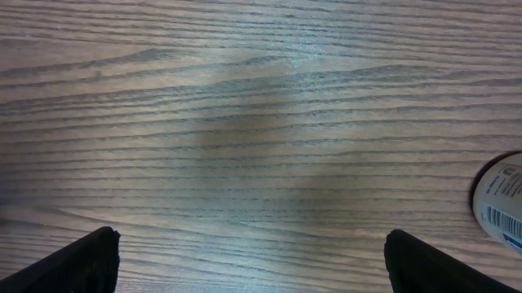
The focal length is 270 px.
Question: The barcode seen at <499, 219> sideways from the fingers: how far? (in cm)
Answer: Compared with the fingertips, the barcode seen at <499, 219> sits off to the side by 14.8 centimetres right.

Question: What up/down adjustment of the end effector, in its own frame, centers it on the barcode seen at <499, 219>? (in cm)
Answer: In the tool frame, the vertical correction needed to align with the barcode seen at <499, 219> is 3.8 centimetres down.

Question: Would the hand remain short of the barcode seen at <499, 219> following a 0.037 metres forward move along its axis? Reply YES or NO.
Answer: YES

